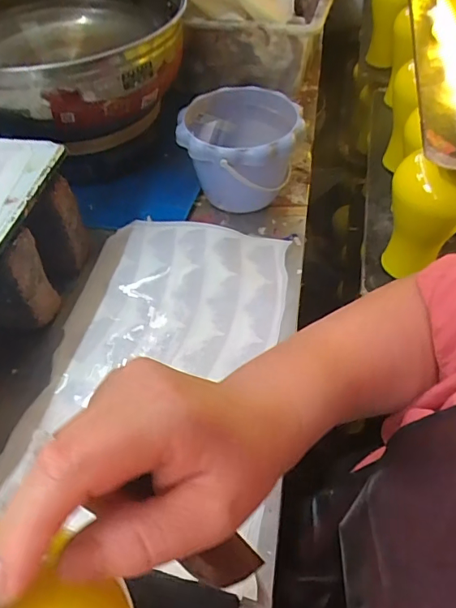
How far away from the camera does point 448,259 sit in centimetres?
35.4

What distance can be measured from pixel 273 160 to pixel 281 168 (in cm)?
2.8

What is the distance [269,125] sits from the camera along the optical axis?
2.238 feet

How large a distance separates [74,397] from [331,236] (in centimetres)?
103.1

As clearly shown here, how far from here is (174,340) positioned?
509 millimetres

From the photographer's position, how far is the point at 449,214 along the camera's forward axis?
1.789 ft

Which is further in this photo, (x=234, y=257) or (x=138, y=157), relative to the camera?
(x=138, y=157)

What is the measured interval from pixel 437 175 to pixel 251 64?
493 mm

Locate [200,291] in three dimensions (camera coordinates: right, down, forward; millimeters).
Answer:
(-32, -15, 550)

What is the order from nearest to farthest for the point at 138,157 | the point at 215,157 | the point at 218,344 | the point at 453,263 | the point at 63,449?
the point at 63,449 → the point at 453,263 → the point at 218,344 → the point at 215,157 → the point at 138,157

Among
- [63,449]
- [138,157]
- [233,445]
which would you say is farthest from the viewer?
[138,157]

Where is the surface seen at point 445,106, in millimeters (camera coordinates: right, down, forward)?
(255, -231, 540)

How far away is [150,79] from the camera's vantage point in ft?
1.801

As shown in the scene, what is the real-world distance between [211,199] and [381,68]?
3.020 feet

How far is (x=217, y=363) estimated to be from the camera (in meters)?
0.486

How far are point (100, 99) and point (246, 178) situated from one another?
192 mm

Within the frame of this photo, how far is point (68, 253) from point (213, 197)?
217 millimetres

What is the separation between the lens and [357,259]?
1.348m

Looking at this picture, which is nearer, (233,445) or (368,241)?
(233,445)

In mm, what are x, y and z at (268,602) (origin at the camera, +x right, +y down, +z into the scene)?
(31, 225, 348)

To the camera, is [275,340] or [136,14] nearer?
[275,340]

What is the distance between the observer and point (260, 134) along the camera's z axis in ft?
2.284

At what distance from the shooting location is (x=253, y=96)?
0.657 m
